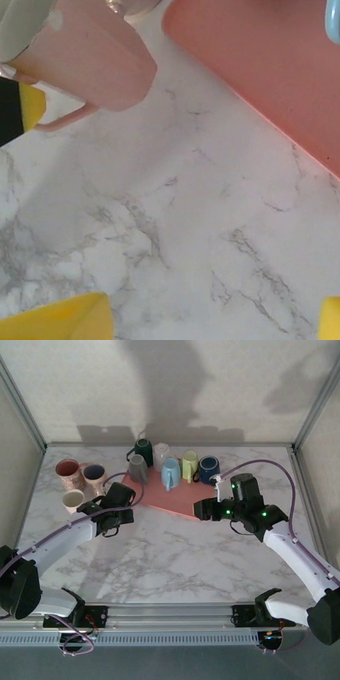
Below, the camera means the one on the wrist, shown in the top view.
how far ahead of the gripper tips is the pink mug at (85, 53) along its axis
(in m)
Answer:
Looks like 0.227m.
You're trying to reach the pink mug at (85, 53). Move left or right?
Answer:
Left, no doubt.
